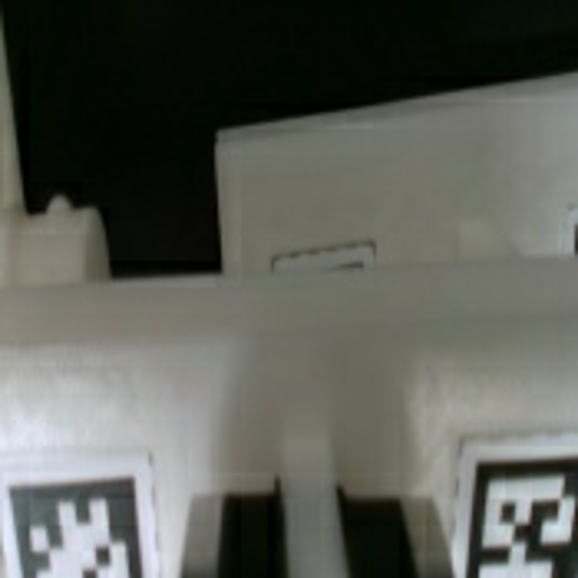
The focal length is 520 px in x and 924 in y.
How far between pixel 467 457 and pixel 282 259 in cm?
6.2

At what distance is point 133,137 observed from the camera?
0.131m

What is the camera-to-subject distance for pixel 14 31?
123mm

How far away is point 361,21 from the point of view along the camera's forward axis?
13.1 cm

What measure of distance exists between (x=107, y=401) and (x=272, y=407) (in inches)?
0.91

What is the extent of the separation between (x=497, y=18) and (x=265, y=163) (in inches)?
2.47

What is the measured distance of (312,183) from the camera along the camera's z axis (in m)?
0.127

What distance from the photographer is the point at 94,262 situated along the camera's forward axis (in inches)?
4.14

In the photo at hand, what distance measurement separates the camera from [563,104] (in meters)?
0.129

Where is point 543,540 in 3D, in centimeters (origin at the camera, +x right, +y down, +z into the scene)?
(3.9, 2.2, 8.2)

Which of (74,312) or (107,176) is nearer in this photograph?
(74,312)

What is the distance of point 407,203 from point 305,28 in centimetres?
3.5

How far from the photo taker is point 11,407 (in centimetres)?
7.1

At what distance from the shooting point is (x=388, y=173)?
0.420 feet

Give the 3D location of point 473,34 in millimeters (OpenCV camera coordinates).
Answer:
(47, -37, 134)

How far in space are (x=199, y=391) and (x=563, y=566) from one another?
0.058m

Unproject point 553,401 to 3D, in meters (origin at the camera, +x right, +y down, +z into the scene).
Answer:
(0.038, 0.009, 0.076)

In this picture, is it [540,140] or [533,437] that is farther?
[540,140]

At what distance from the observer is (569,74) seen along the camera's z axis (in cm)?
13.6

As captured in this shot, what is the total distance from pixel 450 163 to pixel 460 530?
0.206 ft

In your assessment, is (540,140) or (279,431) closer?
(279,431)
